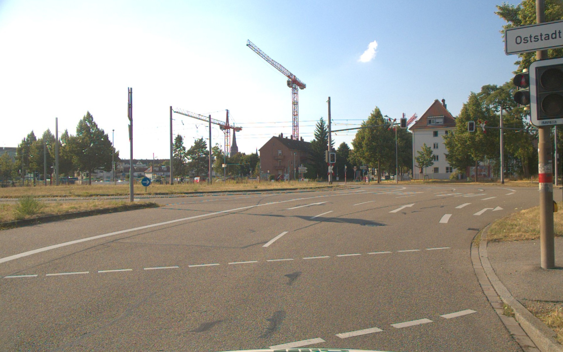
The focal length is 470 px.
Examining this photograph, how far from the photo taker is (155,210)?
62.5ft

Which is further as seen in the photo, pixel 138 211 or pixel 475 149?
pixel 475 149

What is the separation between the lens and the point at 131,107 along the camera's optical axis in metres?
21.4

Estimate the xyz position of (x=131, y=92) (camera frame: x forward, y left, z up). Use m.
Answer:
(21.40, 6.98, 3.46)

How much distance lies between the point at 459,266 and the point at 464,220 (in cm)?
771

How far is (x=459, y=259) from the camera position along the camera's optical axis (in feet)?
28.2

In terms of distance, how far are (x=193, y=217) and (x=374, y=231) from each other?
676 centimetres

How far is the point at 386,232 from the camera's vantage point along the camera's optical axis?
12.4 metres

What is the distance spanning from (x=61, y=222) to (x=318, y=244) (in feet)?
29.7

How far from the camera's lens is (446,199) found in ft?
80.7

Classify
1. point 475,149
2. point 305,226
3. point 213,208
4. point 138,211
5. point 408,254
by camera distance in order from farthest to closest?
1. point 475,149
2. point 213,208
3. point 138,211
4. point 305,226
5. point 408,254

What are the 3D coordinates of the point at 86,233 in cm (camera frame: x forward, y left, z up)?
(1232, 520, -149)

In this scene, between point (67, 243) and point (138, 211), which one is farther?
point (138, 211)

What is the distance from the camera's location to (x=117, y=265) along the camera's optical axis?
25.7 feet

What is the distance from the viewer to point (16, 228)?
13.2m

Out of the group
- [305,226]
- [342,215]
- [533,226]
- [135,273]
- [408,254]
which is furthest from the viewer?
[342,215]

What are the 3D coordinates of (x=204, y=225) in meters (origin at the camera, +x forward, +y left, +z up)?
(14.09, 2.42, -1.48)

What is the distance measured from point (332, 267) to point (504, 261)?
305cm

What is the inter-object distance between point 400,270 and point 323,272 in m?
1.27

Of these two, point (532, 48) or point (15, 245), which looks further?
point (15, 245)

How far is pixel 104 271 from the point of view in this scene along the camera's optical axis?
7.37 metres

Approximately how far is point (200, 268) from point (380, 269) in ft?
9.59

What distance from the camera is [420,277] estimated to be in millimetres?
7177
